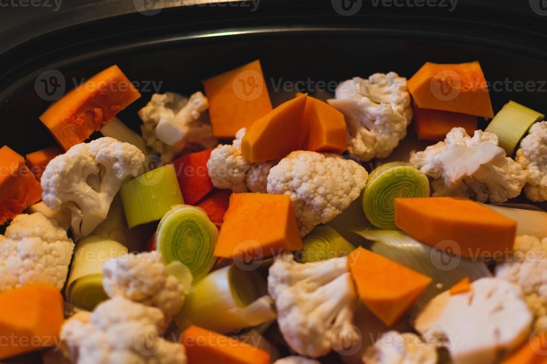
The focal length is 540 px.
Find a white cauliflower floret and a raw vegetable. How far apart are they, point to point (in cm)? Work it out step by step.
White cauliflower floret: pixel (470, 167), depth ≈ 25.5 cm
Raw vegetable: pixel (455, 225), depth ≈ 23.4 cm
Gap in the image plane ≈ 2.9 cm
Depth gap = 25.5 − 23.4 = 2.1 cm
Total distance = √(gap in the image plane² + depth gap²) = √(2.9² + 2.1²) = 3.6 cm
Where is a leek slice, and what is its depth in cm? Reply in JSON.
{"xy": [227, 301], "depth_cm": 23.5}
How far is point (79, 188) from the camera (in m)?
0.252
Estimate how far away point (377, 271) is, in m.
0.230
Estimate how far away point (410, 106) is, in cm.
29.2
